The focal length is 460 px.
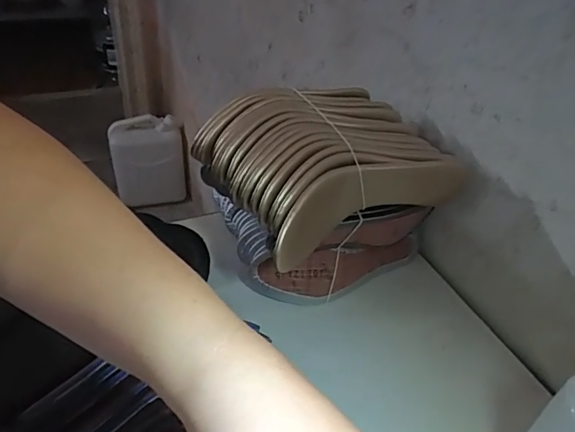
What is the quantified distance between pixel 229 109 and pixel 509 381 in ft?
1.323

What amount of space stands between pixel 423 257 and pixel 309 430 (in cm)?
45.2

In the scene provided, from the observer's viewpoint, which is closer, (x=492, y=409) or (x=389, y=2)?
(x=492, y=409)

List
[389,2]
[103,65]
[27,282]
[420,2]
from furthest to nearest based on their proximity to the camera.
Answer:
[103,65]
[389,2]
[420,2]
[27,282]

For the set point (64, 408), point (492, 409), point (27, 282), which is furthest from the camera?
point (492, 409)

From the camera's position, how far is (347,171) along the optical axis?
0.417 m

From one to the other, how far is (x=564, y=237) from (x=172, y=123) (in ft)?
4.940

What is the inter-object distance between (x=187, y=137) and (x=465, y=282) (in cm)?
136.6

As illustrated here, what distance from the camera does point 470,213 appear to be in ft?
1.641

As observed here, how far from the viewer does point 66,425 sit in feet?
1.215

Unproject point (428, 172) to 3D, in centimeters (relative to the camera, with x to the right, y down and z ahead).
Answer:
(13.5, -4.2, 44.2)

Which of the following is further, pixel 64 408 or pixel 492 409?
pixel 492 409

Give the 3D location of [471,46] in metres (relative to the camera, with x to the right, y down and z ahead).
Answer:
(0.181, -0.166, 0.453)

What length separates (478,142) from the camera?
1.531ft

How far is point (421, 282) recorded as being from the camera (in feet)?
1.847

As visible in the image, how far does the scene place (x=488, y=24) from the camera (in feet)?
1.396

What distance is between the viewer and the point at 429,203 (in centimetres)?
47.4

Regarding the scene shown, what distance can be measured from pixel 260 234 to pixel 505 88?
29.2 cm

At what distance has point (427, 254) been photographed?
22.86 inches

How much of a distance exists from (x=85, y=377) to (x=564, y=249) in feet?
1.443

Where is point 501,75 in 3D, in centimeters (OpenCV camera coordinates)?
(20.1, -13.1, 43.3)

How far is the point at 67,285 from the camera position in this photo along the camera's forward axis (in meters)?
0.193

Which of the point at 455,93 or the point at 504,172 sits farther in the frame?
the point at 455,93
